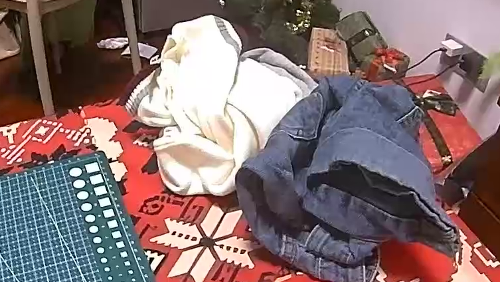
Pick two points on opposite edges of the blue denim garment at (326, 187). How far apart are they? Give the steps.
Actual size ≈ 15.2 cm
Endpoints: (244, 213), (424, 158)
Size in pixels = sqrt((424 - 244)^2 + (213 - 158)^2) = 188 px
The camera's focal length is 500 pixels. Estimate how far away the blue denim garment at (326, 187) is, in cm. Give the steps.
Distance = focal length * actual size / size in pixels = 500 * 15.2 / 188 = 40.4 cm
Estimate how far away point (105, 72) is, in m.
1.608
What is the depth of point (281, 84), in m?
0.474
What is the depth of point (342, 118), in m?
0.409
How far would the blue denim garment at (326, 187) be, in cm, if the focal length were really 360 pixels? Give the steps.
Distance = focal length * actual size / size in pixels = 360 * 15.2 / 188 = 29.1 cm
